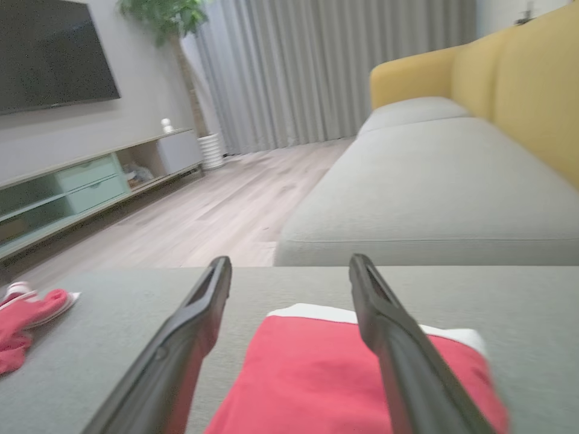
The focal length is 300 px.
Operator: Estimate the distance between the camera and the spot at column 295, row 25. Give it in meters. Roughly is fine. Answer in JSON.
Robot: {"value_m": 3.3}
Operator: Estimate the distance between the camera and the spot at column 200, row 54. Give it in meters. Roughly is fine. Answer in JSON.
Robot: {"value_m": 3.7}
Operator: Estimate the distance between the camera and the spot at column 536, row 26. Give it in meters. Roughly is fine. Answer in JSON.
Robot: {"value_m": 0.9}
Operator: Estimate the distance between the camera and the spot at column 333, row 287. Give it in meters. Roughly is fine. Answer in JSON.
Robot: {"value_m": 0.3}
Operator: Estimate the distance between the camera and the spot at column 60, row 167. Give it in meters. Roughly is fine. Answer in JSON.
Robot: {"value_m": 1.8}
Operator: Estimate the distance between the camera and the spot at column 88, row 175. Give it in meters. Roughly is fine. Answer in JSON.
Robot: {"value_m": 2.0}
